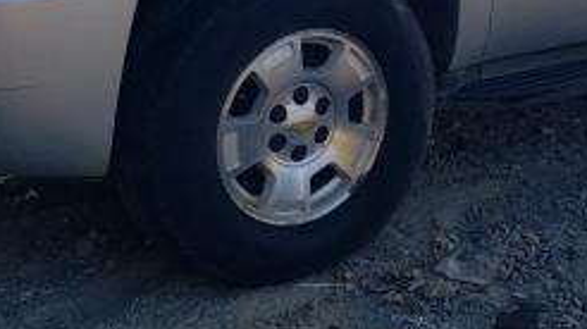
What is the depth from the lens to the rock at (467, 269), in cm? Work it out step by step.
Opposite edges: (435, 266), (493, 279)
True span across the line of sight ≈ 16.2 cm
Span in the image = √((493 - 435)² + (279 - 266)²) = 59 px
Focal length ≈ 1290 px
Distance = focal length · true span / span in the image = 1290 · 16.2 / 59 = 354.2 cm
